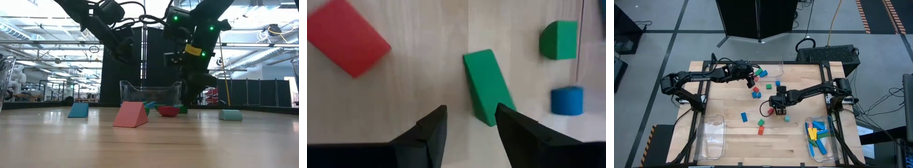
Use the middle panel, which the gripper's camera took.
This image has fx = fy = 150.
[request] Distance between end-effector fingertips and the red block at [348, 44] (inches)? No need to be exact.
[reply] about 3 inches
